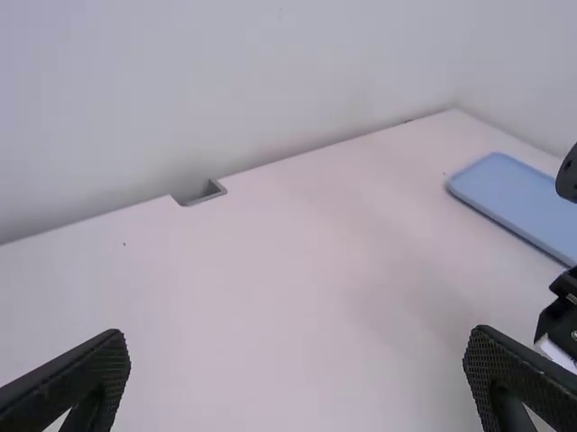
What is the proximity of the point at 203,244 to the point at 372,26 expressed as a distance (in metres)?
0.429

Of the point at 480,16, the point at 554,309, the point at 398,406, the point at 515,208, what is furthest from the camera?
the point at 480,16

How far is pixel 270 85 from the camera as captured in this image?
474 mm

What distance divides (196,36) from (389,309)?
34.8 cm

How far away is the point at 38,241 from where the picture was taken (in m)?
0.336

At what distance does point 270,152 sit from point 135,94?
233 mm

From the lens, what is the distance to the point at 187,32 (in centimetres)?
35.4

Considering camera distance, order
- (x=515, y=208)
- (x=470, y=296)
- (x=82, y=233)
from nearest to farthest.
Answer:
1. (x=82, y=233)
2. (x=470, y=296)
3. (x=515, y=208)

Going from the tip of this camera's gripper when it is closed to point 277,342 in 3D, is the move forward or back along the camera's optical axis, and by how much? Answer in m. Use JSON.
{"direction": "forward", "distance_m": 0.215}

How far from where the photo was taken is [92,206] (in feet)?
1.287

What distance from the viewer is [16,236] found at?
13.84 inches

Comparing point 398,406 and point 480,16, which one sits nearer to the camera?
point 398,406

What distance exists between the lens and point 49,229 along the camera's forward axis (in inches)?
14.61

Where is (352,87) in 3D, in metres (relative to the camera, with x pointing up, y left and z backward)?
(0.226, -0.096, -0.601)

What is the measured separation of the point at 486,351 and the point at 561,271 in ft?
1.687

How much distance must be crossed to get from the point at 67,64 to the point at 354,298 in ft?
1.123

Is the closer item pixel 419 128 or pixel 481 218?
pixel 481 218

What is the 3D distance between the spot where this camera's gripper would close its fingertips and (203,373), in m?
0.214

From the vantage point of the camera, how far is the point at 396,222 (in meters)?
0.484

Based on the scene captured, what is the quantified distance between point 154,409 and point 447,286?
12.86 inches

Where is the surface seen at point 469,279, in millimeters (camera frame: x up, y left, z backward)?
(-74, -212, -428)

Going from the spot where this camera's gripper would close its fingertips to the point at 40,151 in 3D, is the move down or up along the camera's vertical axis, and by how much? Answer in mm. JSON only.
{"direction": "up", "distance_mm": 98}

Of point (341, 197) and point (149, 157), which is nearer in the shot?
point (149, 157)

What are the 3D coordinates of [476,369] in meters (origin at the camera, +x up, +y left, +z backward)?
(-0.039, -0.046, -0.090)

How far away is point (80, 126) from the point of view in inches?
13.20

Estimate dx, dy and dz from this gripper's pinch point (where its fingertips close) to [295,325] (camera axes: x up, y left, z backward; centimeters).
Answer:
(-6.4, 0.1, -23.2)

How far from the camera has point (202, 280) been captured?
13.49 inches
